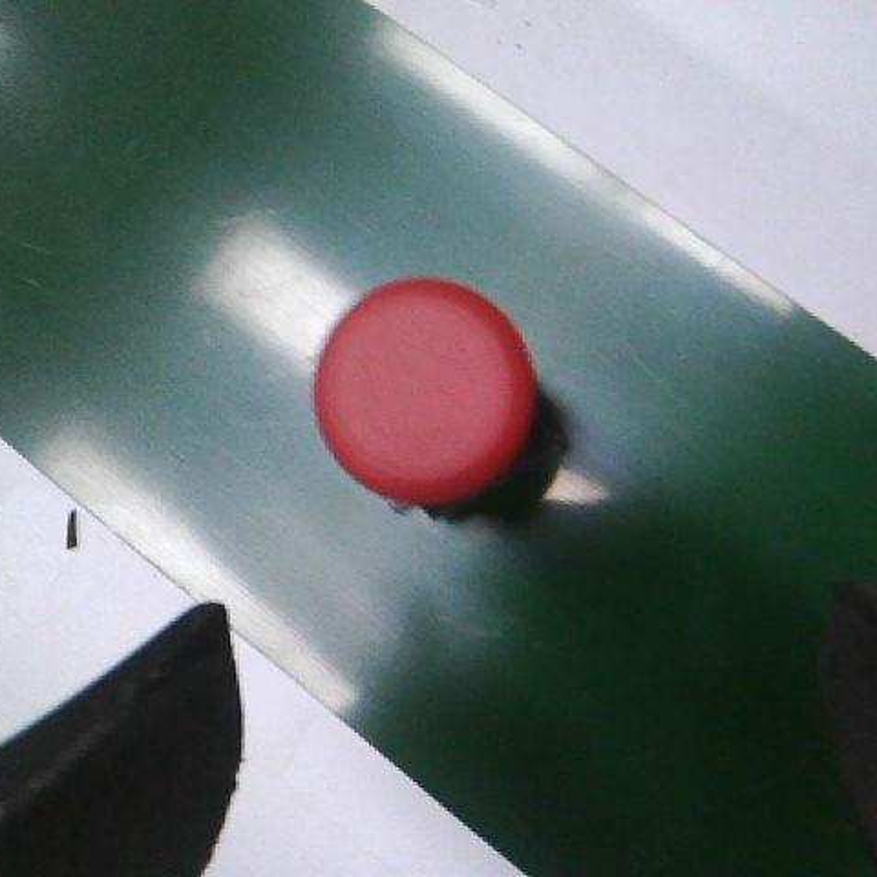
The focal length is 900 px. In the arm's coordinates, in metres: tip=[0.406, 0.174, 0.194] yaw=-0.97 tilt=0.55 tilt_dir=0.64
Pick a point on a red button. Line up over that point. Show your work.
Red button: at (424, 391)
Spot straight below the gripper: (554, 632)
Gap right in the image: about -0.017 m
Gap up in the image: about 0.039 m
Image right, in the arm's axes = (cos(yaw), sin(yaw)) = (cos(-0.97), sin(-0.97)) = (0.565, -0.825)
Image up, in the arm's axes = (-sin(yaw), cos(yaw)) = (0.825, 0.565)
Move = gap right * image right + gap up * image up = -0.017 * (0.565, -0.825) + 0.039 * (0.825, 0.565) = (0.023, 0.036) m
New position = tip + move = (0.406, 0.174) + (0.023, 0.036) = (0.429, 0.210) m
Distance to move = sqrt(0.023^2 + 0.036^2) = 0.043 m
Lined up already (within 0.02 m)? 0.043 >= 0.02, so no
